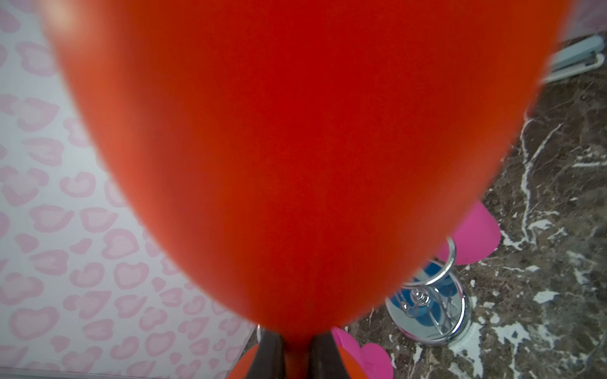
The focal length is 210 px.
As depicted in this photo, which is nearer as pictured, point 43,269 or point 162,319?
point 43,269

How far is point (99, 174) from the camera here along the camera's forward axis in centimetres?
48.3

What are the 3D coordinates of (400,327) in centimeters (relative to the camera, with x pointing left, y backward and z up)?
(-19.7, -40.0, -24.4)

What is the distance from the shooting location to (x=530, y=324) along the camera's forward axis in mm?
308

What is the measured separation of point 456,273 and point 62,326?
843 mm

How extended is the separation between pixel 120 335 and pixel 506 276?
33.05 inches

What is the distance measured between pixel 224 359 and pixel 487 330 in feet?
2.35

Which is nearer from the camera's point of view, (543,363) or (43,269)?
(543,363)

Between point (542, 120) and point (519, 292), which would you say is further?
point (542, 120)

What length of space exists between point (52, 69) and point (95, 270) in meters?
0.41

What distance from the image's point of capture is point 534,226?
0.35 metres

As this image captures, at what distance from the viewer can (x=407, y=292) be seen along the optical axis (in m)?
0.42

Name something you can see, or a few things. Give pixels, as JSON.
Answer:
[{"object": "bowl", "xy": [296, 147]}]

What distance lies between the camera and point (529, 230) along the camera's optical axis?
354 mm

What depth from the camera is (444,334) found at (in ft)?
1.15

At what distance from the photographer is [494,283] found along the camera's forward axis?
13.91 inches

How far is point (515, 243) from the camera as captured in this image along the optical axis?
35.8 cm

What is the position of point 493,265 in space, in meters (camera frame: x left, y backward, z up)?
(-0.341, -0.365, -0.122)
